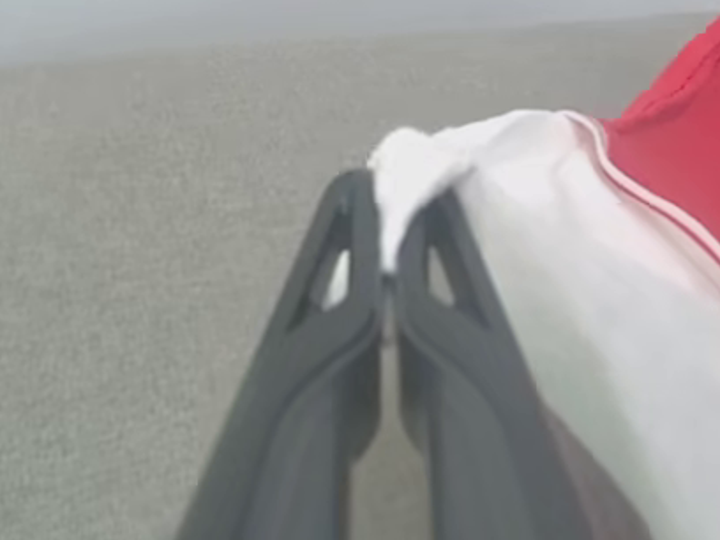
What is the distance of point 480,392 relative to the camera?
0.07 m

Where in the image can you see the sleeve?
[583,285]

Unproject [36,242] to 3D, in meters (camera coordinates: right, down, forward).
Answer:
(-0.130, -0.012, 0.364)

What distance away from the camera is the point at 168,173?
1.323 ft

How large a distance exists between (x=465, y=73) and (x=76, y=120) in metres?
0.22

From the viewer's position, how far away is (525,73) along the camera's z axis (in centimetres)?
50.7

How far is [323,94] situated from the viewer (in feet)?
1.53

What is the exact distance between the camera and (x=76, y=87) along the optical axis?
17.79 inches

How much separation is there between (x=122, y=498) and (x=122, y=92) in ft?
0.77

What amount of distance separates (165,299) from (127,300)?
0.045ft

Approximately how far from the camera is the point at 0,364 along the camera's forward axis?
321 mm

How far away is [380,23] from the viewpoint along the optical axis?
736 mm

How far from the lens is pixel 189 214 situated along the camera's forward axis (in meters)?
0.38

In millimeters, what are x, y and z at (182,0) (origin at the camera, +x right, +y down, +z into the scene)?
(-138, -210, 663)
